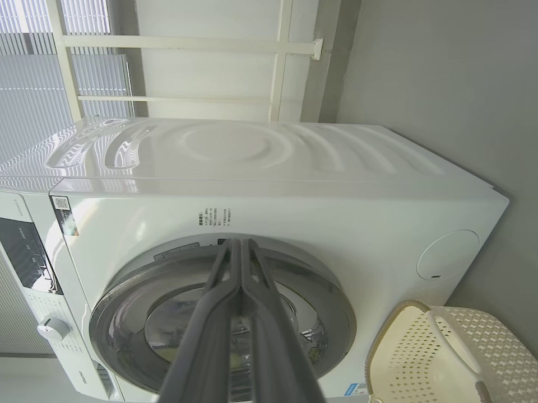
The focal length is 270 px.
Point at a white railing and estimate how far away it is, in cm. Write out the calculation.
Position in the image: (278, 46)
Edges: (58, 60), (285, 60)
Span in the image = 285 − 58 = 227 px
Real span ≈ 78.9 cm
Depth = focal length × real span ÷ span in the image = 270 × 78.9 ÷ 227 = 93.8 cm
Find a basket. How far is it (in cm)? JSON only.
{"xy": [480, 359], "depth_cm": 32.2}
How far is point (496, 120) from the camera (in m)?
0.42
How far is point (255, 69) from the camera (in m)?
1.01
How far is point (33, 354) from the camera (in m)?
1.81
